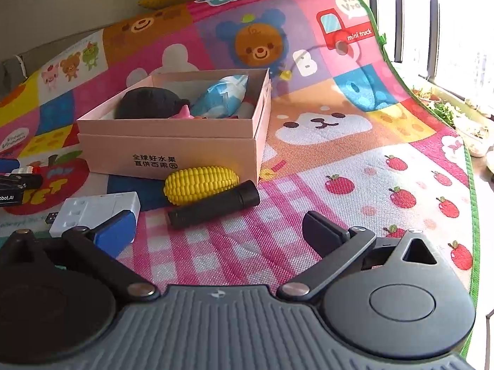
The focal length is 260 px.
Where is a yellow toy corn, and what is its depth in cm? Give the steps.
Pixel: (189, 185)
Endpoints: (164, 192), (233, 172)
Span in the image = √((233 - 164)² + (192 - 172)²) = 72 px
True span ≈ 6.3 cm
Depth = focal length × true span / span in the image = 260 × 6.3 / 72 = 22.8 cm
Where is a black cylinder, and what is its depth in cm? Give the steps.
Pixel: (242, 196)
Endpoints: (171, 224), (257, 190)
Span in the image = √((257 - 171)² + (224 - 190)²) = 92 px
True span ≈ 7.4 cm
Depth = focal length × true span / span in the image = 260 × 7.4 / 92 = 20.9 cm
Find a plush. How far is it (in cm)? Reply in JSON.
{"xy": [147, 101], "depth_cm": 30.6}
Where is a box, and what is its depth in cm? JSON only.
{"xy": [144, 149], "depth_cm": 25.1}
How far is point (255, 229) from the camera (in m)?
0.196
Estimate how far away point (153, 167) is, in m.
0.260
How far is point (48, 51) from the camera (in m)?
1.092
